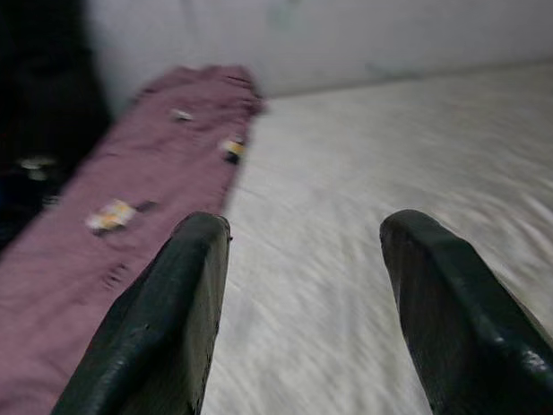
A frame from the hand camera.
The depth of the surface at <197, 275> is 68 mm.
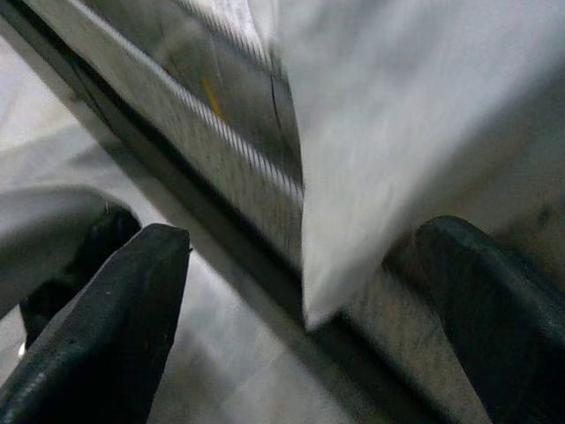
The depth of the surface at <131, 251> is 77 mm.
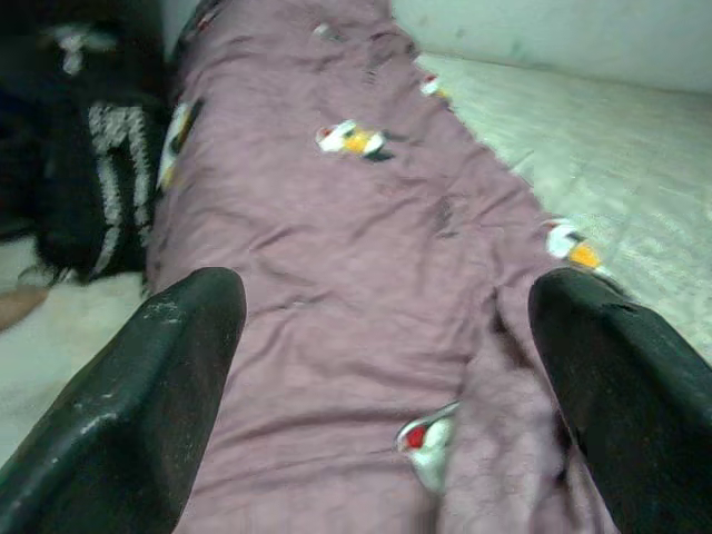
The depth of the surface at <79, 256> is 884 mm.
